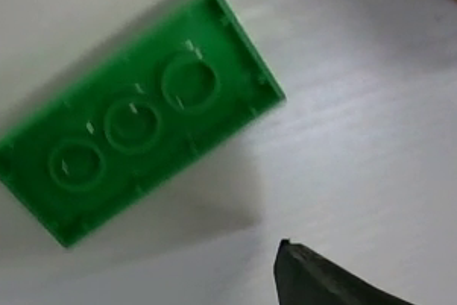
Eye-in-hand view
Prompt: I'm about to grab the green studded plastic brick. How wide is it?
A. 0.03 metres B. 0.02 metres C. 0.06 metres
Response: A. 0.03 metres

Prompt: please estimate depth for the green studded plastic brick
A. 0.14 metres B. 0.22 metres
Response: A. 0.14 metres

